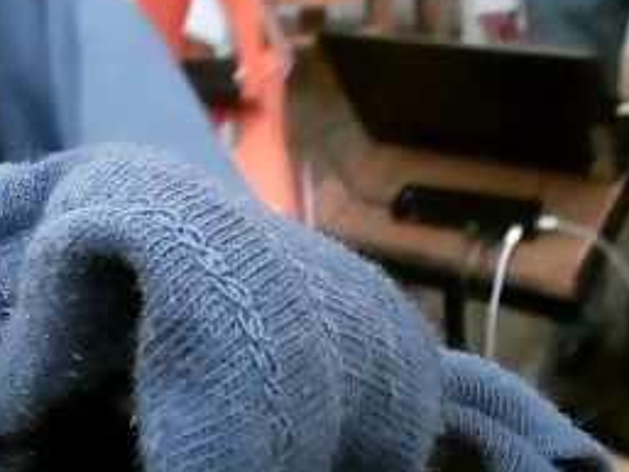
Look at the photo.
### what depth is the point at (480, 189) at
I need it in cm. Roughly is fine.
~86 cm

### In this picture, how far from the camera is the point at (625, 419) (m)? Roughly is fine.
~1.32 m

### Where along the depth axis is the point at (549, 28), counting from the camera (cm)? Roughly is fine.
~105 cm

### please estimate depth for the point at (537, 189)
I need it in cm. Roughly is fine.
~85 cm

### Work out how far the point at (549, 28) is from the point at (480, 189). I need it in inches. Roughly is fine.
~12 in

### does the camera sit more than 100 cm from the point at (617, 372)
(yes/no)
yes

